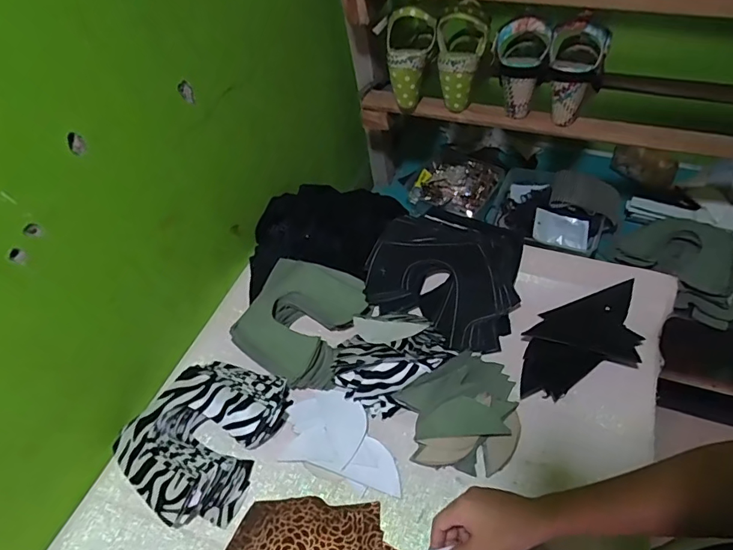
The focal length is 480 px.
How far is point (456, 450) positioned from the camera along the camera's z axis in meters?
0.534

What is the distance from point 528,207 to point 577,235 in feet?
0.370

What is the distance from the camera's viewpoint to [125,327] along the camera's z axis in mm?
591

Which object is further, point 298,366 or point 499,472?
point 298,366

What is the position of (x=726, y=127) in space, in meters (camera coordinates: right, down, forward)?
(0.649, -0.267, 0.801)

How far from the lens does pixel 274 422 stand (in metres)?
0.573

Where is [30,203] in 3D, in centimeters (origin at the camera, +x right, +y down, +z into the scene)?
(-29.4, -6.2, 46.0)

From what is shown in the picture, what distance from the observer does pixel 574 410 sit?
0.557 metres

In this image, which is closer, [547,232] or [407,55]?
[407,55]

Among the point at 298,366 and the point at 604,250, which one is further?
the point at 604,250

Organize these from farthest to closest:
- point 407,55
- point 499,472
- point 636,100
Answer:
1. point 636,100
2. point 407,55
3. point 499,472

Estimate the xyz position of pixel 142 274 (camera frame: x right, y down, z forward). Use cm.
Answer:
(-25.5, 0.0, 58.5)

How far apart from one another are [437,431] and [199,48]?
0.534m

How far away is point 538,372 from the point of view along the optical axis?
0.577m

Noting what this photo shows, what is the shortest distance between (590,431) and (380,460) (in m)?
0.253

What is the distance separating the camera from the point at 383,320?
64.0cm

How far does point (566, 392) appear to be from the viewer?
1.863 feet

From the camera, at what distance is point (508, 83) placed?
2.299 feet

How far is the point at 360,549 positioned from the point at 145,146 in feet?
1.618

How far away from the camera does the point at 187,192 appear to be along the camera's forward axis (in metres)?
0.628

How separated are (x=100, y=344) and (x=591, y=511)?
1.758ft

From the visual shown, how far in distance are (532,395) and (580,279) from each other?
199 millimetres

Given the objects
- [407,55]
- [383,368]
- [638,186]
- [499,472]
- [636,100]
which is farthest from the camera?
[638,186]
